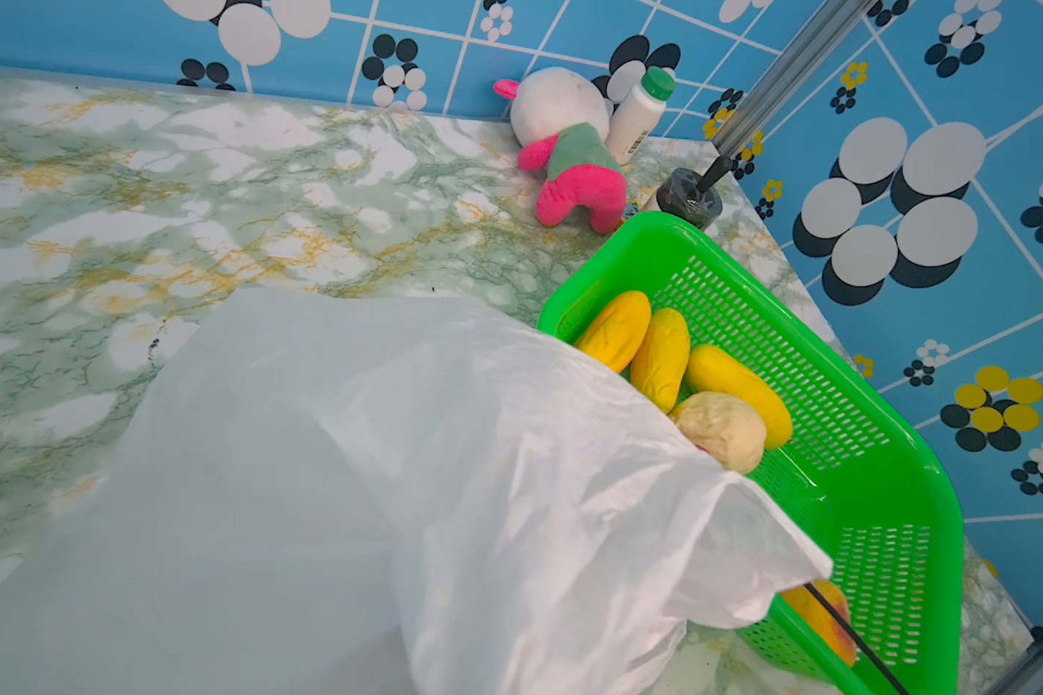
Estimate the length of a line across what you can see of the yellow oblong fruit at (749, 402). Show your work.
Real size ≈ 11.8 cm
Edges: (690, 354), (791, 437)
Apparent size = √((791 - 690)² + (437 - 354)²) = 131 px
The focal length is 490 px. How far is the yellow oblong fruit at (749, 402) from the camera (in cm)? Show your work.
Distance = focal length · real size / apparent size = 490 · 11.8 / 131 = 44.1 cm
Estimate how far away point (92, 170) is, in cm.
39.1
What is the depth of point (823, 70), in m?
0.694
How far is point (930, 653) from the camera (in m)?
0.351
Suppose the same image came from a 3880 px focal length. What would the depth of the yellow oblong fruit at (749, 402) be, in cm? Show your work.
Distance = focal length · real size / apparent size = 3880 · 11.8 / 131 = 349.5 cm
